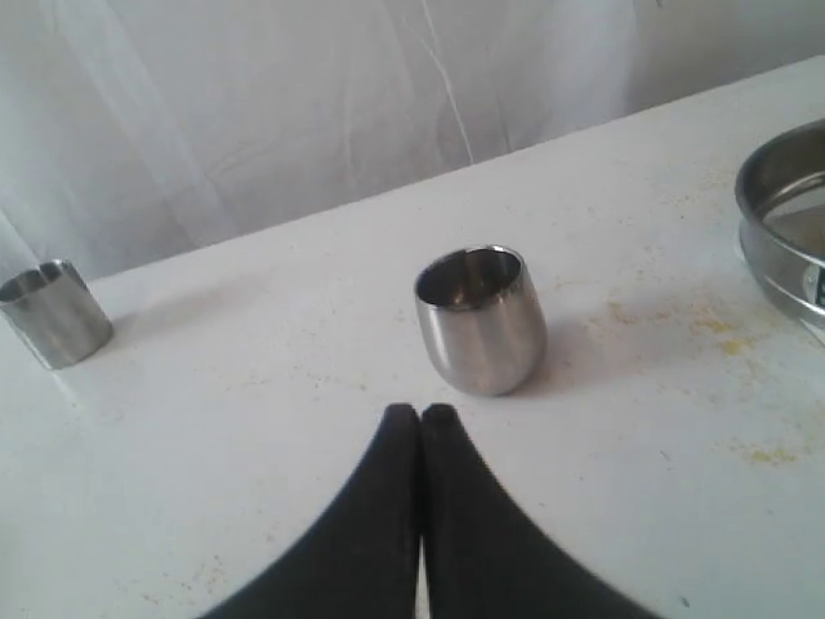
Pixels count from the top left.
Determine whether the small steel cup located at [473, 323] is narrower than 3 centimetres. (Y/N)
N.
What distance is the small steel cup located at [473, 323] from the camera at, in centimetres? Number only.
34.2
